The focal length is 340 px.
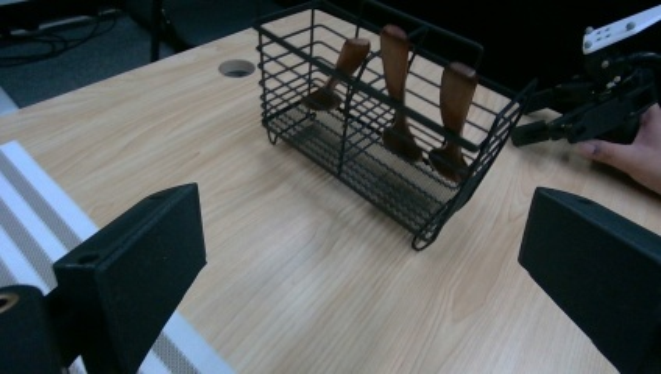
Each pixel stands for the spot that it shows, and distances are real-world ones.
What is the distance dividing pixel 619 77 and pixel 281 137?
33.7 cm

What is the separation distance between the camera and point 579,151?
36.9 centimetres

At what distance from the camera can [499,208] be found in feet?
1.10

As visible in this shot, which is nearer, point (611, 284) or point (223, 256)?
point (611, 284)

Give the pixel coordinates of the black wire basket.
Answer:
[382, 147]

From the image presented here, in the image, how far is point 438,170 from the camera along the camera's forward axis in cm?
28.6

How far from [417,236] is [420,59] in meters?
0.35

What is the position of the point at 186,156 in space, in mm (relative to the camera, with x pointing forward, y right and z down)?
(340, -144, -30)

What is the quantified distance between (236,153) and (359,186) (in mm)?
131

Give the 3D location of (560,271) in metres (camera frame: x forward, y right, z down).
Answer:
(0.081, 0.056, 0.021)

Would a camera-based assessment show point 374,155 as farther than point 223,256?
Yes

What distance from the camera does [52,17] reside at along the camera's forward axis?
5.188 ft

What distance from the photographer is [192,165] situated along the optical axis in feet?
1.09

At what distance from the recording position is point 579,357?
0.797 feet

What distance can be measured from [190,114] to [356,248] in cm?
24.5

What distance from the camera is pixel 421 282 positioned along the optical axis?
271 mm

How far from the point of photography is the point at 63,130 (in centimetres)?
34.7

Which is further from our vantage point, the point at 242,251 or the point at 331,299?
the point at 242,251
